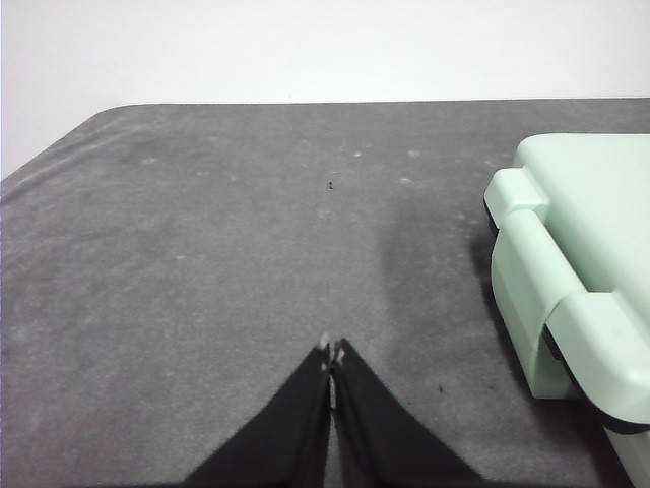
What distance is pixel (477, 225) from the camera at (centimeters)? Number only. Answer: 39.2
What distance is pixel (288, 261) from the camera at (centimeters)? Number only. Answer: 35.4
What distance is pixel (285, 433) from the camera at (centimeters)? Number only. Answer: 7.8
What distance is pixel (267, 283) from the camera at (centimeters)? Number only. Answer: 33.3
What distance is pixel (586, 325) from the camera at (centimeters)? Number only. Answer: 18.5
What distance is pixel (237, 192) from the camera at (centimeters)? Number only. Answer: 45.1
Find the distance between pixel (3, 369) and the camera. I need it in centimeters. Number only. Answer: 27.1
